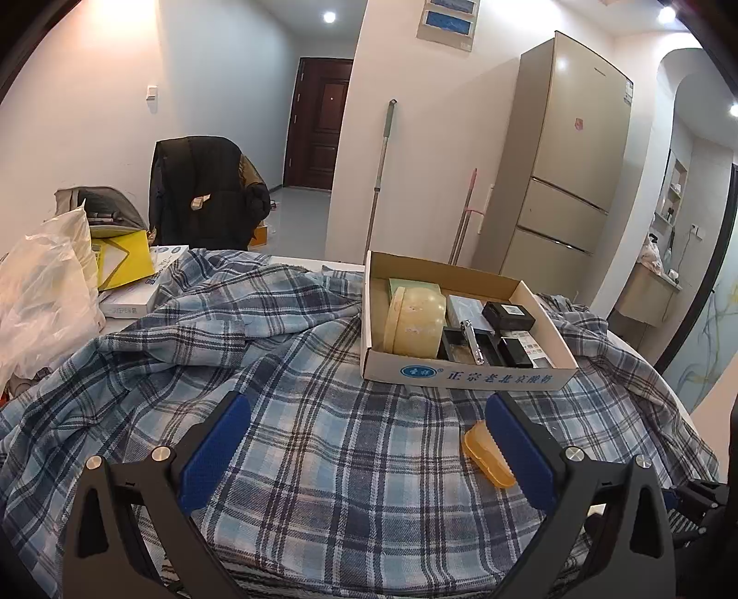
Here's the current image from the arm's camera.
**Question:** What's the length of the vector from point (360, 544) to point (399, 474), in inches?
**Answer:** About 2.4 inches.

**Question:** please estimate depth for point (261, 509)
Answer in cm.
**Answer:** About 13.7 centimeters.

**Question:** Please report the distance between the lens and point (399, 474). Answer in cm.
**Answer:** About 17.8 centimeters.

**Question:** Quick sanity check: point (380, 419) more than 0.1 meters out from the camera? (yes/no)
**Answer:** Yes.

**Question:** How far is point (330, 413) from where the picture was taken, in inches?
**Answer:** About 8.3 inches.

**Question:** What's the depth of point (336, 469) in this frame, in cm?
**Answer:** About 17.3 centimeters.

